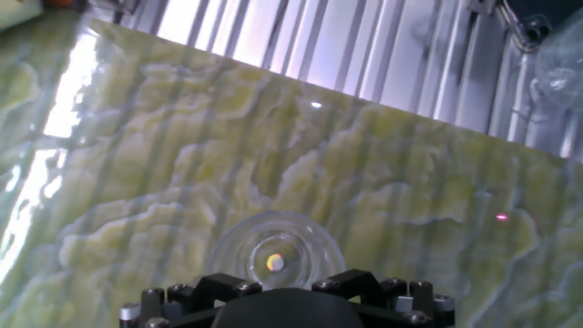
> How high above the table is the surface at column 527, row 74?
0.00 metres
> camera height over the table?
0.41 metres
